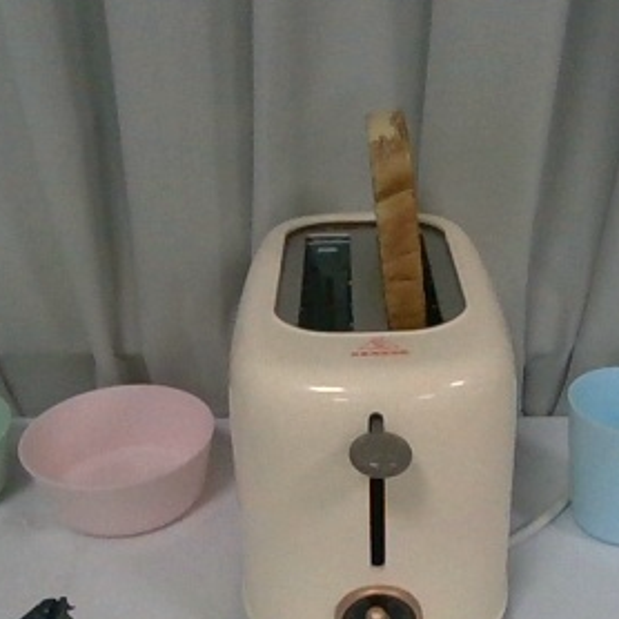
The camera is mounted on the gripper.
Operator: Pretend the robot grabs the pink bowl at column 119, row 455 and brings it to the cream toaster at column 372, row 433. Does the gripper carry it left or right in the frame?
Robot: Right
Operator: is a 300 millimeters opening between the fingers too small for the pink bowl at column 119, row 455?
Robot: No
Operator: With the camera as the reference point, is the pink bowl at column 119, row 455 farther or closer than the cream toaster at column 372, row 433?
Robot: Farther
